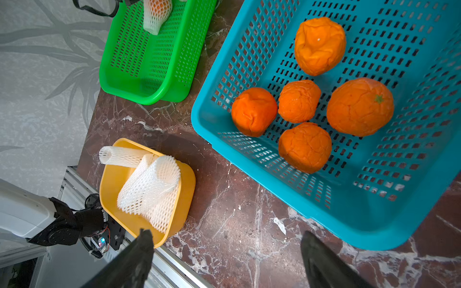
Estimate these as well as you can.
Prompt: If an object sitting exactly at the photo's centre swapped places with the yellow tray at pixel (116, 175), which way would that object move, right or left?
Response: left

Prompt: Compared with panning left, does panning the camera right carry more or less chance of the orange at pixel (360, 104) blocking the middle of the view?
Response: more

